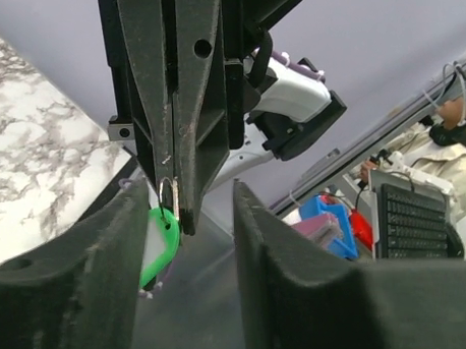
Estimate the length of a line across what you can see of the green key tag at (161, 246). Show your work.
True size: about 2.3 cm
Edges: (158, 274), (166, 209)
Size in the image = sqrt((166 - 158)^2 + (274 - 209)^2) = 65 px
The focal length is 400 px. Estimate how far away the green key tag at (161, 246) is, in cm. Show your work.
Depth = focal length * true size / size in the image = 400 * 2.3 / 65 = 14.2 cm
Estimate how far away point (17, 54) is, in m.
0.839
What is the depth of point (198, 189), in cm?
17.4
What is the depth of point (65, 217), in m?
0.663
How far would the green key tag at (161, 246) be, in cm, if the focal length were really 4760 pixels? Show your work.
Depth = focal length * true size / size in the image = 4760 * 2.3 / 65 = 168.4 cm
